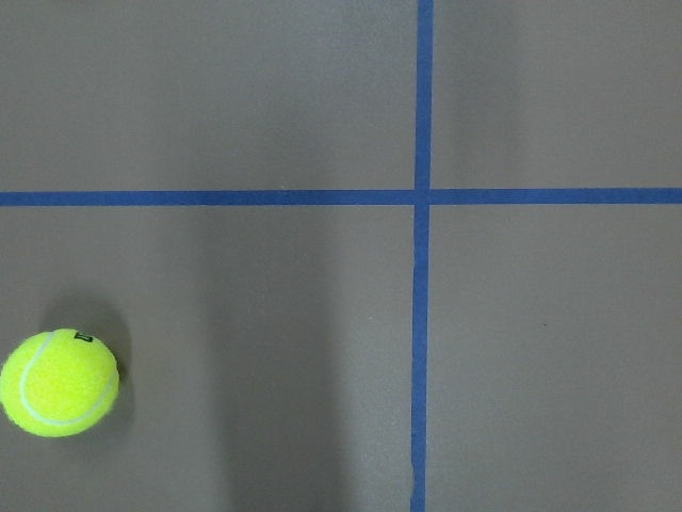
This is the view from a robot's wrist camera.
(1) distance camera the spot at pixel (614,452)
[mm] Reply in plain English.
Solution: Depth: 326 mm.
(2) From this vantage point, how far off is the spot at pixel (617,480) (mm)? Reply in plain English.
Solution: The spot at pixel (617,480) sits about 327 mm away.
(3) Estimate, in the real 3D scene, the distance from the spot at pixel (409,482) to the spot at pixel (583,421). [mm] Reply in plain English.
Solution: About 123 mm apart.
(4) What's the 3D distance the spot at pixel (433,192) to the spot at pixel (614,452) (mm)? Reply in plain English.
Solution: Looks like 211 mm.
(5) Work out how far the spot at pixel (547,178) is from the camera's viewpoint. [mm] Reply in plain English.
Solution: Depth: 317 mm.
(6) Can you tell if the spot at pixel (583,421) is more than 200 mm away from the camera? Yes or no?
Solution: Yes.
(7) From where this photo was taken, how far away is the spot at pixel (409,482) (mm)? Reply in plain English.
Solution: It's 338 mm away.
